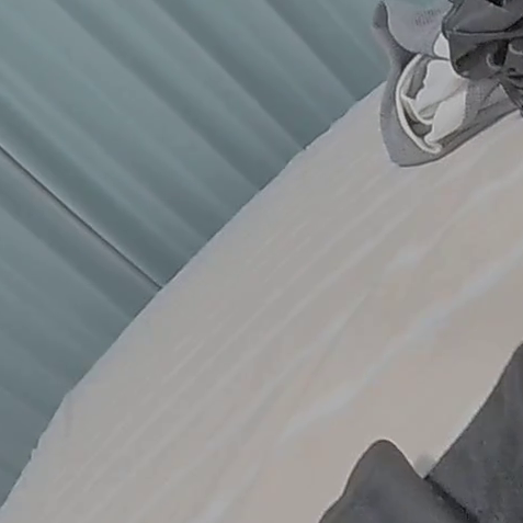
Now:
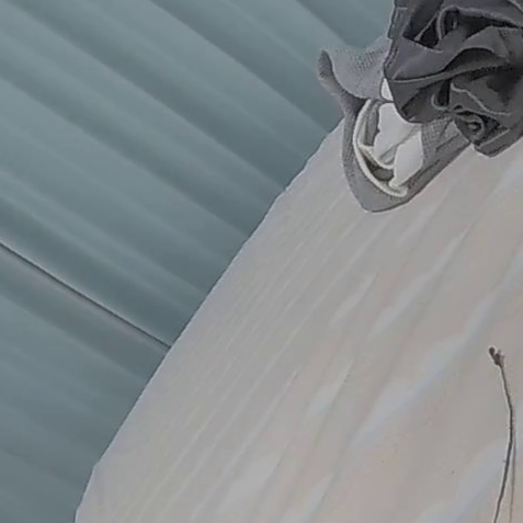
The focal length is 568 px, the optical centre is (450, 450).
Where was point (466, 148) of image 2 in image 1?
[509, 114]
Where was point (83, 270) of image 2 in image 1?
[88, 196]
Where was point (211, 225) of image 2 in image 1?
[224, 174]
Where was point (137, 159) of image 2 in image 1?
[162, 94]
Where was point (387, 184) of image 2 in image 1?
[422, 139]
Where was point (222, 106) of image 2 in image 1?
[255, 57]
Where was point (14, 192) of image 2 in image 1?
[33, 106]
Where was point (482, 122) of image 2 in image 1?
out of view
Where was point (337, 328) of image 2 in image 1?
[351, 263]
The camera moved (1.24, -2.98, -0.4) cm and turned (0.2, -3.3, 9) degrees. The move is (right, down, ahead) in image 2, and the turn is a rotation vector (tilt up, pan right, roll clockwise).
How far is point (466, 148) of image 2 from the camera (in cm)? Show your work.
Match in image 1: (509, 114)
Lens distortion: too large to triangulate
Depth by eye ≈ 36.9 cm
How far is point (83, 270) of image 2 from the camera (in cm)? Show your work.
Match in image 1: (88, 196)
Lens distortion: too large to triangulate
Depth by eye ≈ 142.1 cm
